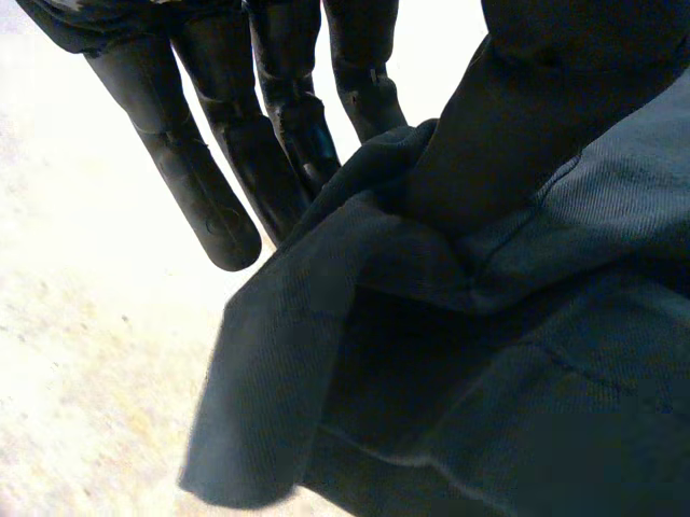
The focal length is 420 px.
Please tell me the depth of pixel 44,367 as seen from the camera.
About 66.7 cm
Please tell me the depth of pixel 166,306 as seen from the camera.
About 72.1 cm
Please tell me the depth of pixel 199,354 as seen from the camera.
About 70.1 cm
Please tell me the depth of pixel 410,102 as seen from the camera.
About 88.3 cm
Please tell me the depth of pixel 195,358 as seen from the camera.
About 69.8 cm
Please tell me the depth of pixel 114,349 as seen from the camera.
About 68.8 cm
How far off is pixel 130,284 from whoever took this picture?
About 72.5 cm
